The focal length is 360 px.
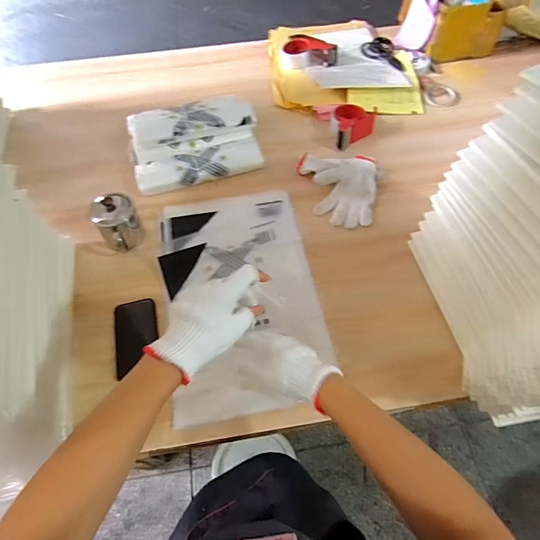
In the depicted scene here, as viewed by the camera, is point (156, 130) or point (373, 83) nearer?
point (156, 130)

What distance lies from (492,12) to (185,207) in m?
1.075

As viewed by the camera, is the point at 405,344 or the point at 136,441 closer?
the point at 136,441

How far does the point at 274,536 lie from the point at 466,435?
1.334m

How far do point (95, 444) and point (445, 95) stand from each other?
120.0cm

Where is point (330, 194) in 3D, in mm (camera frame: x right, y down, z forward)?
(141, -176, 846)

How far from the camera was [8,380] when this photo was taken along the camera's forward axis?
16.36 inches

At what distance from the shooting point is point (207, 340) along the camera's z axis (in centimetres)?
39.5

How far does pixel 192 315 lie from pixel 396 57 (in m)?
1.135

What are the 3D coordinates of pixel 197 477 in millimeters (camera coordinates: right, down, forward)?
(-261, 743, 1302)

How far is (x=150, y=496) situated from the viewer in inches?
50.29

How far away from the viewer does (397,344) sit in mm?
666

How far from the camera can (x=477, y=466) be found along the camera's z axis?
1.299m

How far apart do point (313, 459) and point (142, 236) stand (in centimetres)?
103.1

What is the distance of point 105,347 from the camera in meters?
0.668

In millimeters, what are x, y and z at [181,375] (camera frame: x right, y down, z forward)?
(-92, 109, 376)

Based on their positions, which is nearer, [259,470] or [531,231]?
[531,231]

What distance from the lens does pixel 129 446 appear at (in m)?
0.349

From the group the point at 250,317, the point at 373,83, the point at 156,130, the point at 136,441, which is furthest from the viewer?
the point at 373,83

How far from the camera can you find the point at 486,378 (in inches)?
22.10

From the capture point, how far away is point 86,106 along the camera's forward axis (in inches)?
43.28

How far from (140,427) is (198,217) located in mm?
556

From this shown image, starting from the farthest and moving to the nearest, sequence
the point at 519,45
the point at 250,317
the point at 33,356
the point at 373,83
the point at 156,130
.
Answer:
the point at 519,45 > the point at 373,83 > the point at 156,130 > the point at 33,356 > the point at 250,317
